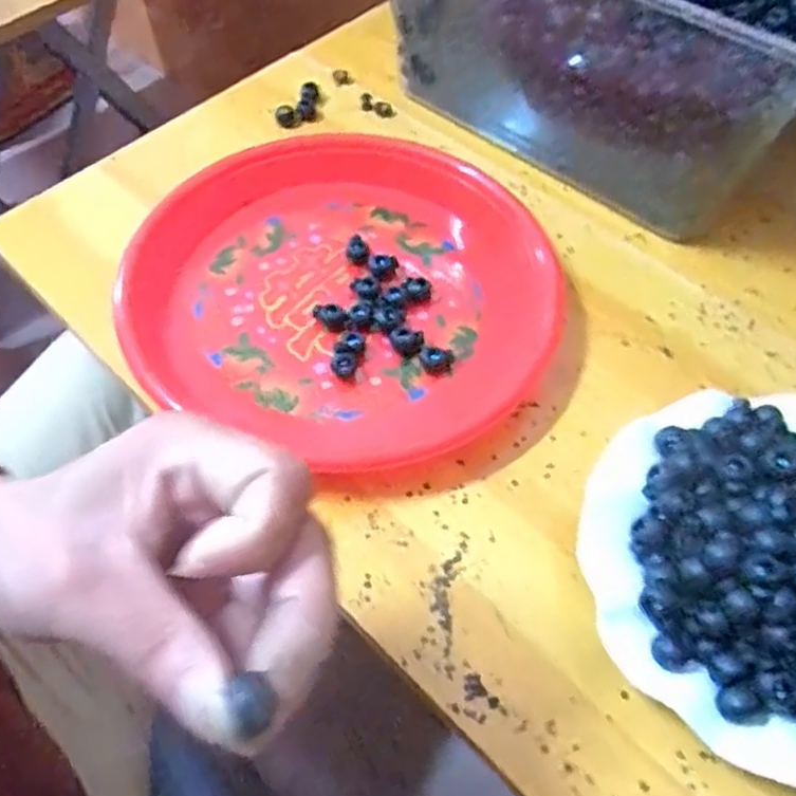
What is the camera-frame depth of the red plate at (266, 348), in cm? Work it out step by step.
Edges: (113, 303), (563, 303)
Real span across the view: about 27.5 cm
Apparent span = 563 - 113 = 450 px
Focal length: about 730 px
Distance = focal length * real span / apparent span = 730 * 27.5 / 450 = 44.6 cm
